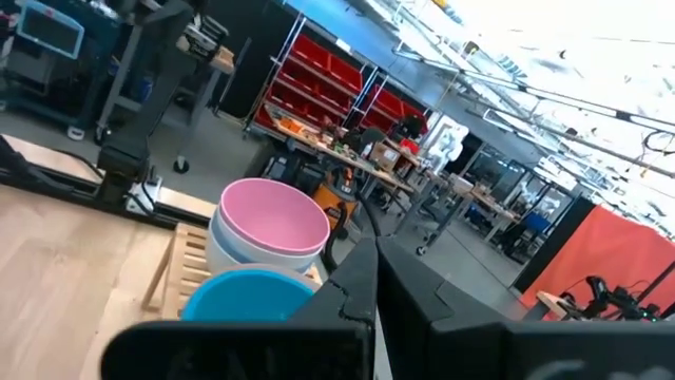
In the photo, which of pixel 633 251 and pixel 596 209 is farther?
pixel 596 209

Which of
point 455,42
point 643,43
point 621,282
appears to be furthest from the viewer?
point 455,42

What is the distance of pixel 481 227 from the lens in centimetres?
594.7

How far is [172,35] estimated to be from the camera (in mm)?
434

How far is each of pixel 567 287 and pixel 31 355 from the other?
204.82 inches

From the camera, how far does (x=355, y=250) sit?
92mm

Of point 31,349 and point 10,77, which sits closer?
point 31,349

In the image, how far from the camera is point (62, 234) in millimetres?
603

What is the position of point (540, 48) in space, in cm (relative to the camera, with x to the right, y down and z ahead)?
(259.2, -185.3, 434.4)

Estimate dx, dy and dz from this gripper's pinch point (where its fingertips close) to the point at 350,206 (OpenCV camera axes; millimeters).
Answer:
(101, 115, 3127)

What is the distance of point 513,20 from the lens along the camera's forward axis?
13.637 ft

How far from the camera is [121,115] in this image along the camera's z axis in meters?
2.73

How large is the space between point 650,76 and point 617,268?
2.13 meters

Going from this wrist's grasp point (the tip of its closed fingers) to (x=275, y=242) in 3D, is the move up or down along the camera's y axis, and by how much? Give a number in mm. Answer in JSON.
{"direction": "down", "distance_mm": 54}

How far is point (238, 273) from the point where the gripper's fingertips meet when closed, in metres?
0.23

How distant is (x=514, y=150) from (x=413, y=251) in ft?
9.15

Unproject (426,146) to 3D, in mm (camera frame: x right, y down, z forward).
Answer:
(958, -502, 3725)

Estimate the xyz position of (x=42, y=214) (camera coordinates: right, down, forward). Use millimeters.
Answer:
(-544, 41, 619)

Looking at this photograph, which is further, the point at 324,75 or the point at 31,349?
the point at 324,75

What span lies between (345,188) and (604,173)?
3833 mm

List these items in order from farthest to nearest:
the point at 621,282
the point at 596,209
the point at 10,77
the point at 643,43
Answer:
the point at 596,209 → the point at 621,282 → the point at 643,43 → the point at 10,77

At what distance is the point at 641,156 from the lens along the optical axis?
4.16 meters

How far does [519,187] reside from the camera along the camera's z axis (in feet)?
17.68

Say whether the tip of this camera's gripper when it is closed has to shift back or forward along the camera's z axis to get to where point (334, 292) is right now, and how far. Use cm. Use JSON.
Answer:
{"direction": "back", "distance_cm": 4.1}

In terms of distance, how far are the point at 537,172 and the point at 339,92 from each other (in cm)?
332.8

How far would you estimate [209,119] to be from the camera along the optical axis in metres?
4.29

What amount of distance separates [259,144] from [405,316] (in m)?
4.59
